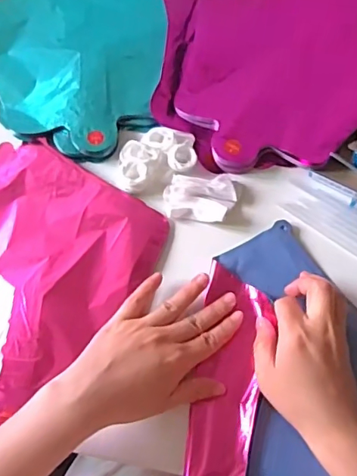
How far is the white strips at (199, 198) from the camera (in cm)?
45.3
